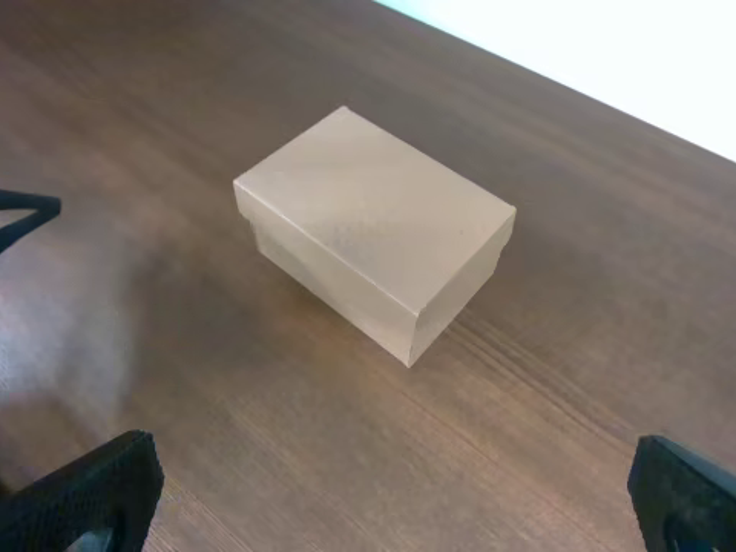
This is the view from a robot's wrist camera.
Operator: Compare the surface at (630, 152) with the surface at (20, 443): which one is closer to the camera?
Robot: The surface at (20, 443)
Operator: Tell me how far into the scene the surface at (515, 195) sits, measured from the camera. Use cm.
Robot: About 55.0 cm
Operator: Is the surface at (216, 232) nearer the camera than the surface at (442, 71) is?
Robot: Yes
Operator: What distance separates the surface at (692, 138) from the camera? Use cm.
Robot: About 60.5 cm
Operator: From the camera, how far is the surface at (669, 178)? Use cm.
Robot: About 56.6 cm
